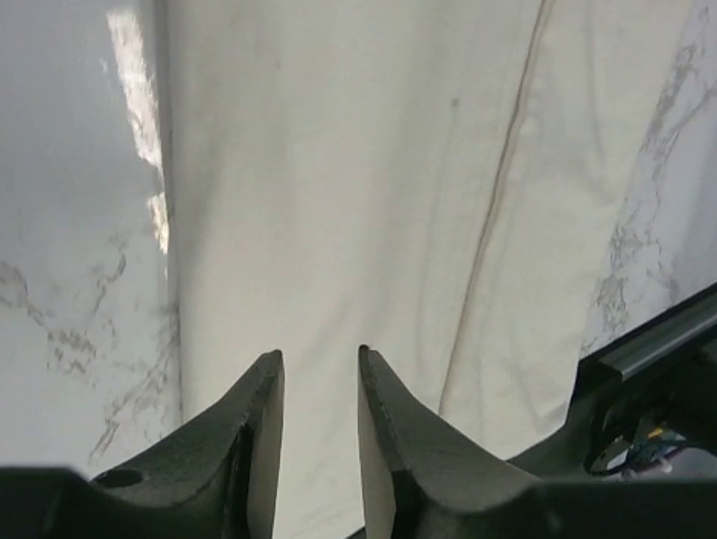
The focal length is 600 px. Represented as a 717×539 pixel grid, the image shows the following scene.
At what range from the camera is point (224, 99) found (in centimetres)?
18.4

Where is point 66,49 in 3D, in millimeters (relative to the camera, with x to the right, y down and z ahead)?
(-76, -58, 153)

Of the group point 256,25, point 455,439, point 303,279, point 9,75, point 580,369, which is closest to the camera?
point 455,439

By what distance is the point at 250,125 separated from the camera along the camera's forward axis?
0.631 ft

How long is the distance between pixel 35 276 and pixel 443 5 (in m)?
0.17

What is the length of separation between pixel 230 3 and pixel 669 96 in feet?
0.83

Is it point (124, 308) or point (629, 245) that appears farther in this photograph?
point (629, 245)

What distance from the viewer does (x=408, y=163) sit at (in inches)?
9.40

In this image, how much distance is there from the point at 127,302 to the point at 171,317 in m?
0.02

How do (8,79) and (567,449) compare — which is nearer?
(8,79)

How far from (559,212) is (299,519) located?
203 mm

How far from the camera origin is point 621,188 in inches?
13.22

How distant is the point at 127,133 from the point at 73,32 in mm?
29

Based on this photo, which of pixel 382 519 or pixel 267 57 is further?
pixel 267 57

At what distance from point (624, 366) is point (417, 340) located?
213mm

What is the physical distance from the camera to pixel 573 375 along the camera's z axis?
37.8 centimetres

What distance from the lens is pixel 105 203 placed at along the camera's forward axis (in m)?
0.17

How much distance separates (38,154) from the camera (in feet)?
0.52

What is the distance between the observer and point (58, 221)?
16.9 centimetres

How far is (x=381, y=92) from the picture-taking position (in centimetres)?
21.7

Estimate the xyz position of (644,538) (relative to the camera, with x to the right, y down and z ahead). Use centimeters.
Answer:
(1.5, 1.4, 3.2)

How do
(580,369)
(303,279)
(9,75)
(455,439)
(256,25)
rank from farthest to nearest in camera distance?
(580,369) → (303,279) → (256,25) → (9,75) → (455,439)

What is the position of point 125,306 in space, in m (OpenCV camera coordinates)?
(-0.077, 0.012, 0.192)
